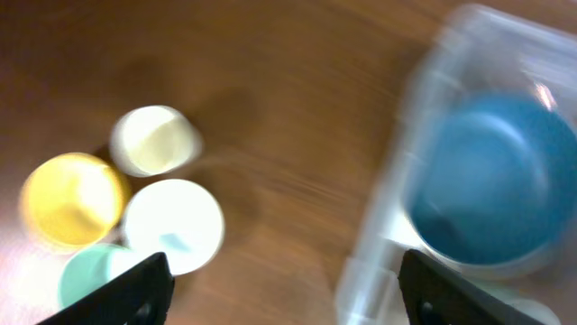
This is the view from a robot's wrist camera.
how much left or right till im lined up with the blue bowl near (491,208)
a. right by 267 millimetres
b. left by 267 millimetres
a
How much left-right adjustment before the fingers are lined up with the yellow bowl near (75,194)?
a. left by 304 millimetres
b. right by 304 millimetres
a
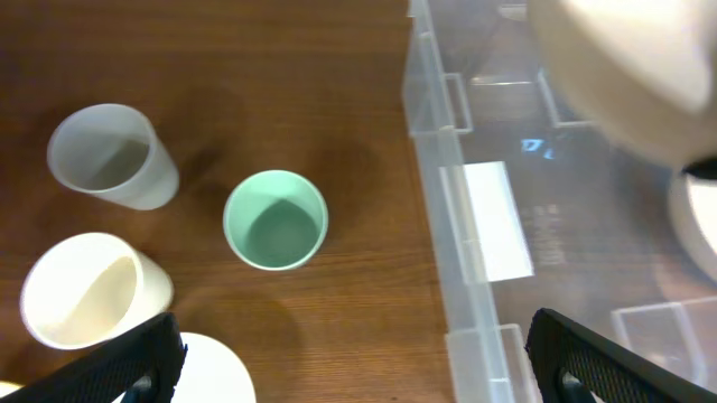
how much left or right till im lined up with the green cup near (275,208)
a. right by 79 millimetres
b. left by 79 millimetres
b
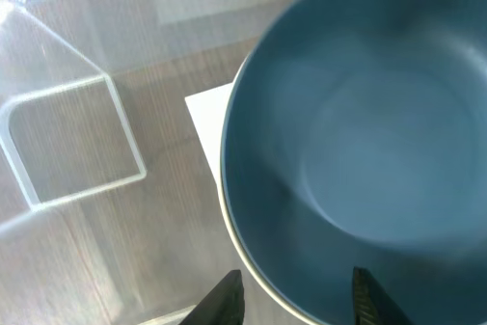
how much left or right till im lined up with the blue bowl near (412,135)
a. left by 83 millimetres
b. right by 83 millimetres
b
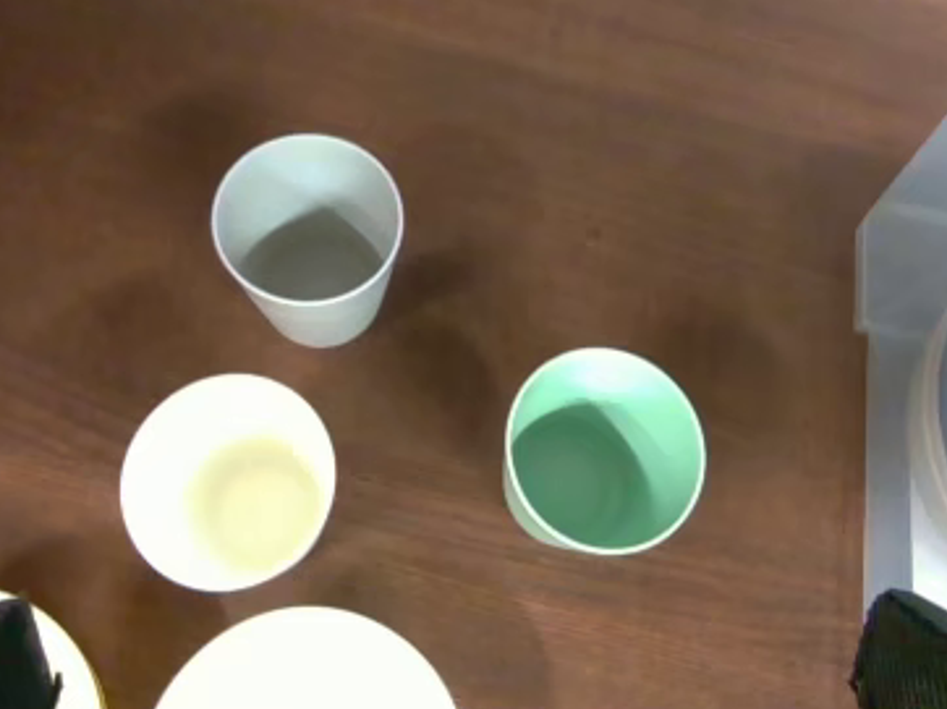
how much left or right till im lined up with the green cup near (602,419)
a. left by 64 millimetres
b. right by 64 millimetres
b
